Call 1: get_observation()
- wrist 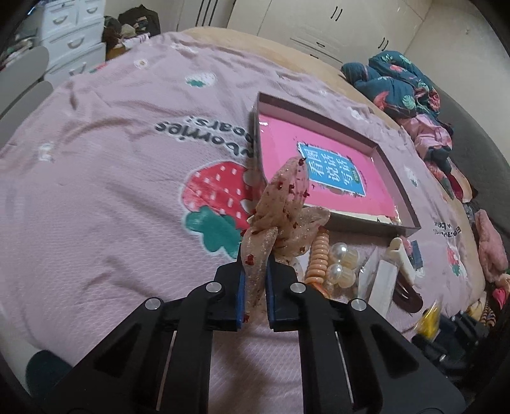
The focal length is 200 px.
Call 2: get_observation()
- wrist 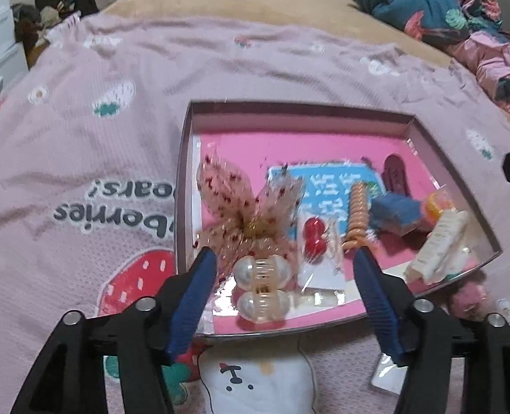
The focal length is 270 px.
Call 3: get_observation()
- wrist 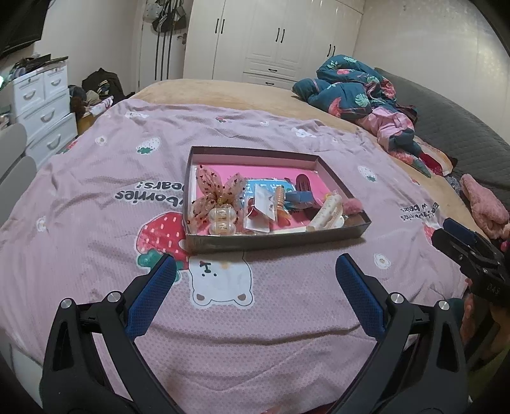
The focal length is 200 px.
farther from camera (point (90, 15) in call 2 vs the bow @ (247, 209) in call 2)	Point (90, 15) in call 2
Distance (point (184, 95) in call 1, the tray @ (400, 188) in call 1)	43.5cm
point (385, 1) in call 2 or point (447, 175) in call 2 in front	Point (447, 175) in call 2
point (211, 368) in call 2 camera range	15.5cm
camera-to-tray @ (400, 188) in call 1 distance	31.4cm
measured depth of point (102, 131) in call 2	26.0cm
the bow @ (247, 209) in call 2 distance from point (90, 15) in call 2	207.3cm
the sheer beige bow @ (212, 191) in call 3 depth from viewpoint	29.3cm
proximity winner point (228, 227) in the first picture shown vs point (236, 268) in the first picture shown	Point (236, 268) in the first picture shown
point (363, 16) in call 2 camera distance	89.5cm
